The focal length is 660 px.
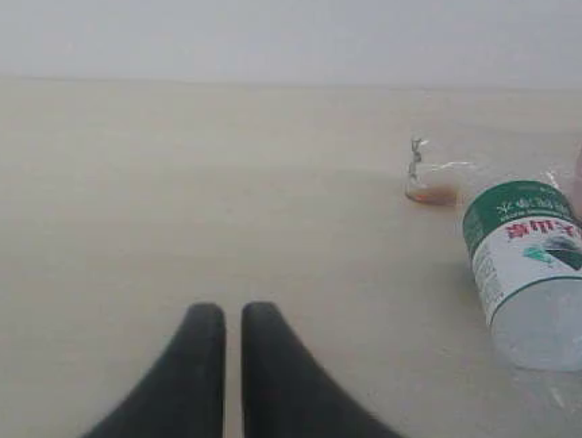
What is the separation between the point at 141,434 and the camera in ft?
0.25

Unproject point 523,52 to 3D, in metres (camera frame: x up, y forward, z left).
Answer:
(0.160, 0.655, -0.220)

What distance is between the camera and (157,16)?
63.5cm

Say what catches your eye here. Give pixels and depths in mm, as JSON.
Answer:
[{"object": "tabletop", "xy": [50, 214], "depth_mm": 471}]

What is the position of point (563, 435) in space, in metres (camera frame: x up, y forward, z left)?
(-0.106, 0.345, -0.133)

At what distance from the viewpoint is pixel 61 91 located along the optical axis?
2.120 ft

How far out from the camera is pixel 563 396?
0.36 metres

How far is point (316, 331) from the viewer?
392 millimetres

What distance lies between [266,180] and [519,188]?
0.19 metres

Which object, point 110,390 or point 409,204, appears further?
point 409,204

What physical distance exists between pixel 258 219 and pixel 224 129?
14.6 cm

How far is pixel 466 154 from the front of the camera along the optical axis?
507 mm

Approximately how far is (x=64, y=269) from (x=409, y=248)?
232mm

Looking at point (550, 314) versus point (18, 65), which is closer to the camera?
point (550, 314)

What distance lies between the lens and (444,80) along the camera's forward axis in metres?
0.68

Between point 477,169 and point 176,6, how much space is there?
1.067 ft

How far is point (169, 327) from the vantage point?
1.265ft

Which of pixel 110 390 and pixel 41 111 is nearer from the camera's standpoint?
pixel 110 390
